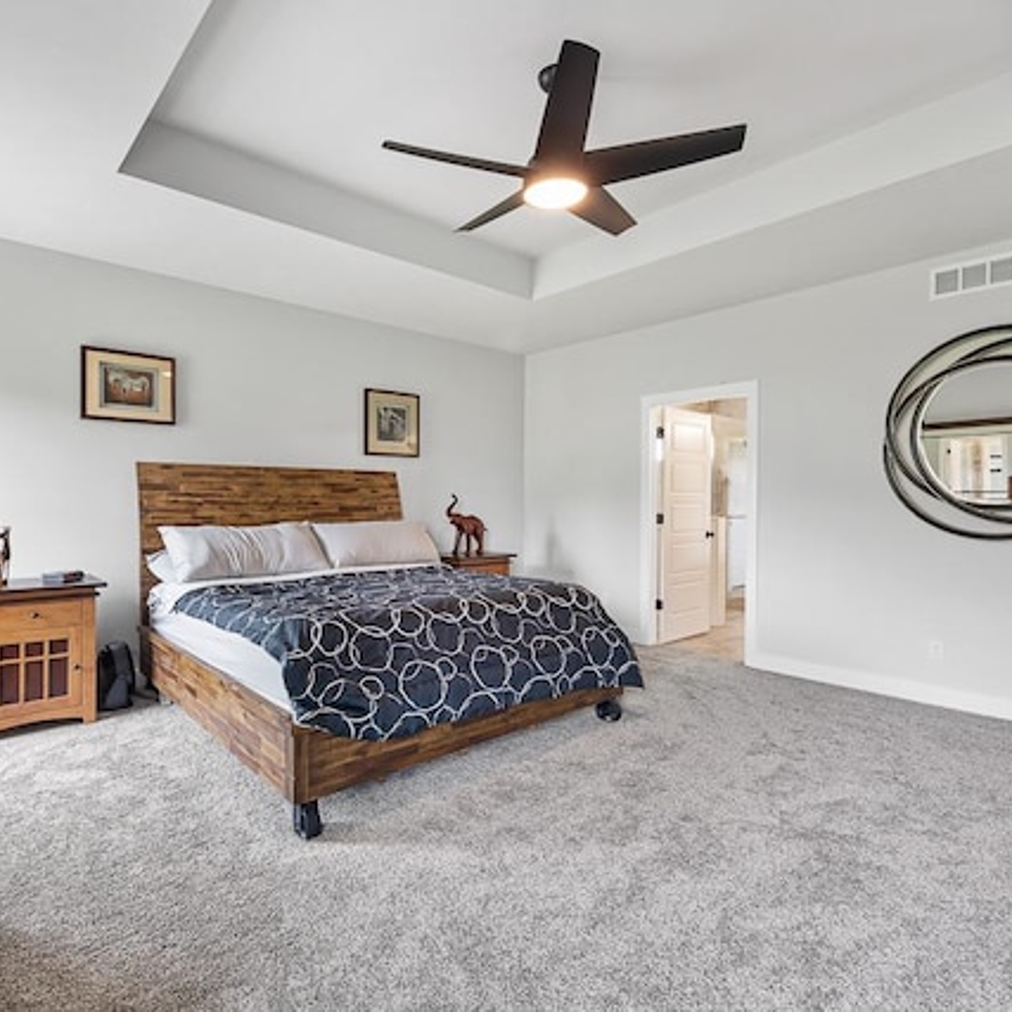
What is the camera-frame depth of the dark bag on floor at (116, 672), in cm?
365.2
